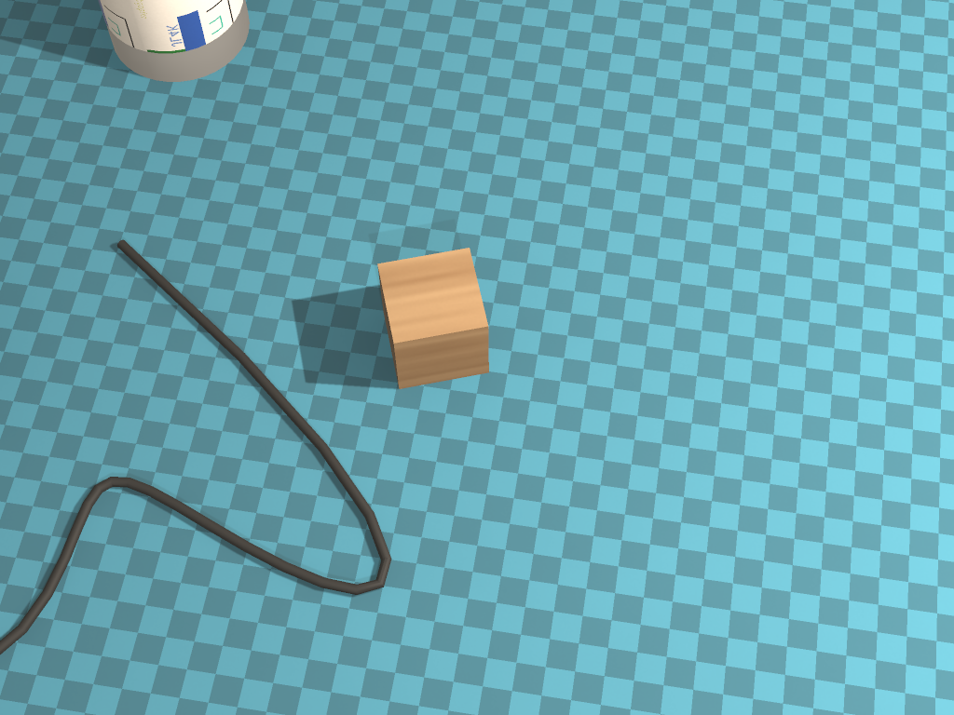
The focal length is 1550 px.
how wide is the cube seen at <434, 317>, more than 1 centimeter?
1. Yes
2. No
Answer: 1
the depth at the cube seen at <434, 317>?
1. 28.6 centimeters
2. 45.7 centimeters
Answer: 2
